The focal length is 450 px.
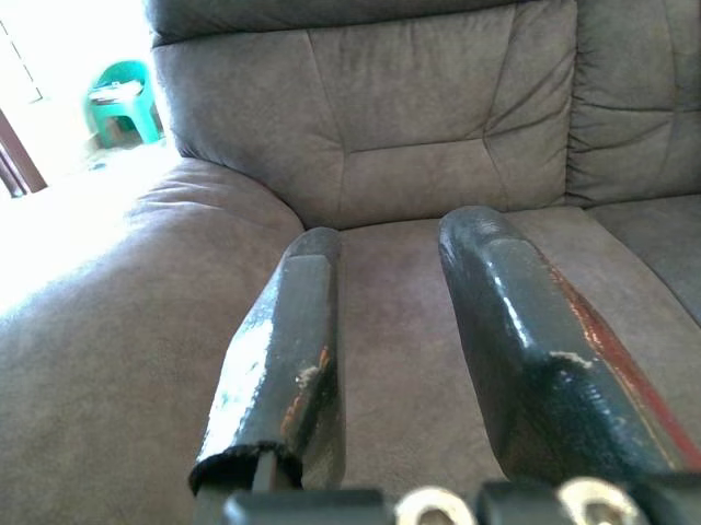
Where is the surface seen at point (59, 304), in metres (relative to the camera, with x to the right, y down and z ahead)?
(-0.271, 0.048, 0.409)

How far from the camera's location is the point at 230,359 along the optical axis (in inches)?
2.49

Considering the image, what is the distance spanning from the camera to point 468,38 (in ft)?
2.150

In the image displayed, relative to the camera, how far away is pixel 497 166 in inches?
27.34

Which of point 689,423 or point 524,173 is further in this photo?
point 524,173

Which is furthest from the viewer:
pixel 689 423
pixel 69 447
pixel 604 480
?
pixel 689 423

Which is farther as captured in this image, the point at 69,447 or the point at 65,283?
the point at 65,283

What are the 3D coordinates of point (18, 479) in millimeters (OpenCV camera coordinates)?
(-224, 153, 297)

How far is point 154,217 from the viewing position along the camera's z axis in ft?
1.848

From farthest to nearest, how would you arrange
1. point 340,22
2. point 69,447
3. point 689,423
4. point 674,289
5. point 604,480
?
point 340,22
point 674,289
point 689,423
point 69,447
point 604,480

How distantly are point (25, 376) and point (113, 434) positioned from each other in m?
0.088

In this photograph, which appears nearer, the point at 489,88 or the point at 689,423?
the point at 689,423

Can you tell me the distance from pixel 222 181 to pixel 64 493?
0.467 metres

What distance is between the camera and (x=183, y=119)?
2.285ft

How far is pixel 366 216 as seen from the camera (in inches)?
28.07

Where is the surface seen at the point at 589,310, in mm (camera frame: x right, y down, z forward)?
(35, 8, 65)

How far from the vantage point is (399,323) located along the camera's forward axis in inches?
19.85

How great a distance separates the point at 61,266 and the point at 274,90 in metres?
0.375

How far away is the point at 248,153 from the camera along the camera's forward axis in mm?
687

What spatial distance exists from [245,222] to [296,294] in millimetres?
562

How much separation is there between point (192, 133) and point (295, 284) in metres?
0.708

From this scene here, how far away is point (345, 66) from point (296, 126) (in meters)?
0.115

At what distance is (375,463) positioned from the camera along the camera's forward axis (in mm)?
393
